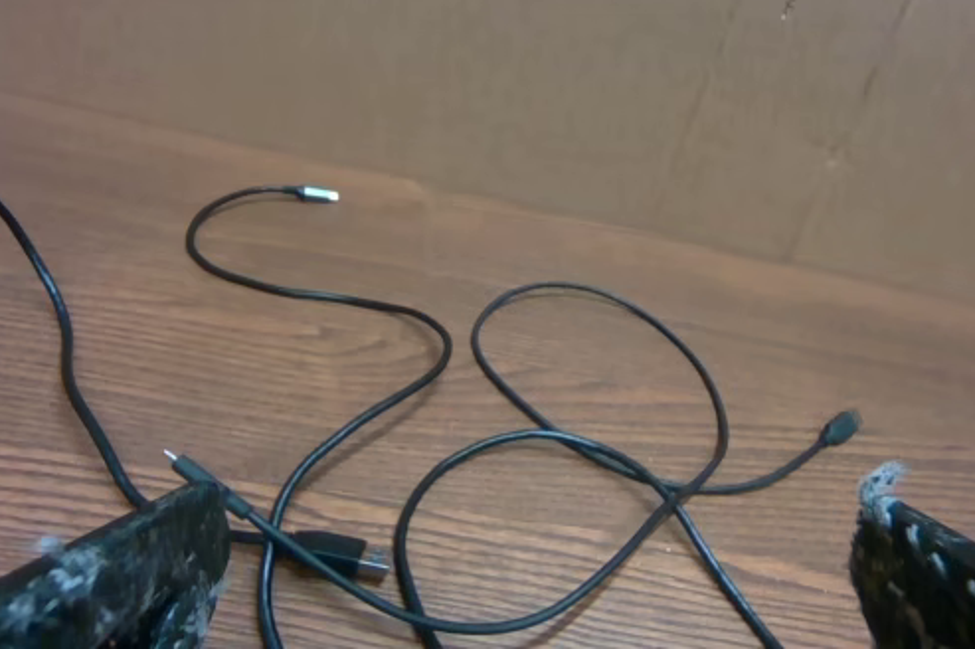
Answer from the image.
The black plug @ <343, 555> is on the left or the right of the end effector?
left
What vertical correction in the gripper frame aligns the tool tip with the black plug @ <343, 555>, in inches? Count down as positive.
5.1
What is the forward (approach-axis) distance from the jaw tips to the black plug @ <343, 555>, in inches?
4.3
